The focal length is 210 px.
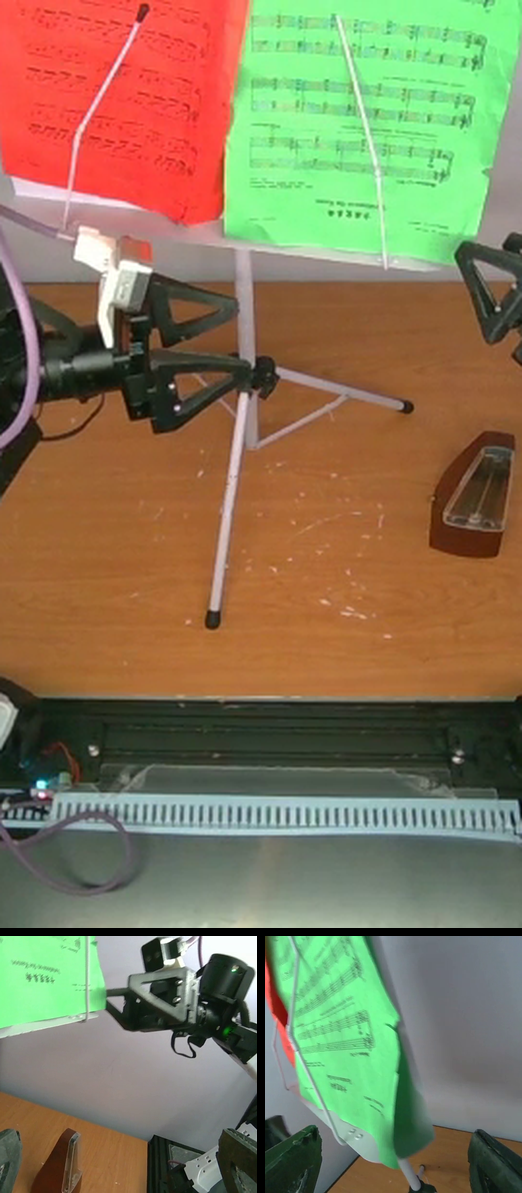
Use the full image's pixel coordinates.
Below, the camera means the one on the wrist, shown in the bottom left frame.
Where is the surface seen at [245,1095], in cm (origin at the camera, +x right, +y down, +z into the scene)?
(42.1, 11.2, 78.1)

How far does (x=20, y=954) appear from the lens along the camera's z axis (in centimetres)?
13.4

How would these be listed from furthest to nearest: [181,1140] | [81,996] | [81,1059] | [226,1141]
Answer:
[181,1140] > [81,1059] > [81,996] > [226,1141]

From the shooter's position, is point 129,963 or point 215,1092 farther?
point 215,1092

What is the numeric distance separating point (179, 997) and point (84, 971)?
0.371 feet

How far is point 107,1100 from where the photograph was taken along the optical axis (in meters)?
0.822

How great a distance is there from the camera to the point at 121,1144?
2.495 feet

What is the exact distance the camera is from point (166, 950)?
0.949 ft

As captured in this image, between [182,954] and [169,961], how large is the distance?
0.074ft

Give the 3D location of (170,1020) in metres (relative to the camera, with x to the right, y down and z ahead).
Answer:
(0.051, -0.053, 0.258)

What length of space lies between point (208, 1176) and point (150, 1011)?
413 millimetres

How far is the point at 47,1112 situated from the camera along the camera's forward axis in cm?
78.8

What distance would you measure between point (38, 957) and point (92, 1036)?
0.596 metres

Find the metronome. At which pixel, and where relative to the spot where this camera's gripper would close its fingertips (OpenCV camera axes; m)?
(60, 1165), offset (-0.145, 0.189, 0.356)

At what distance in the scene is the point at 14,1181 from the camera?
8.6cm

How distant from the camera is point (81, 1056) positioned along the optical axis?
773mm

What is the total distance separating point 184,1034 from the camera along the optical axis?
336mm
